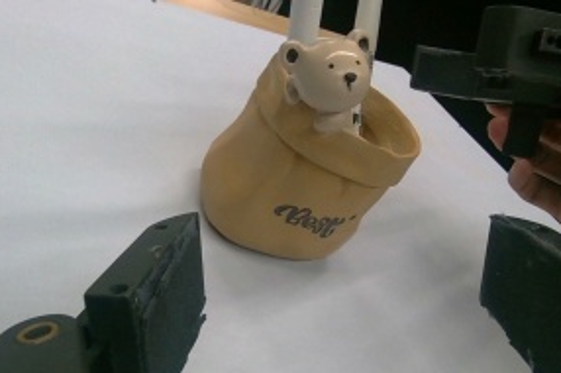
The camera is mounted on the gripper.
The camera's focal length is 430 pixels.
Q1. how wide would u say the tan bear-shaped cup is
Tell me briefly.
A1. Around 7.1 cm across.

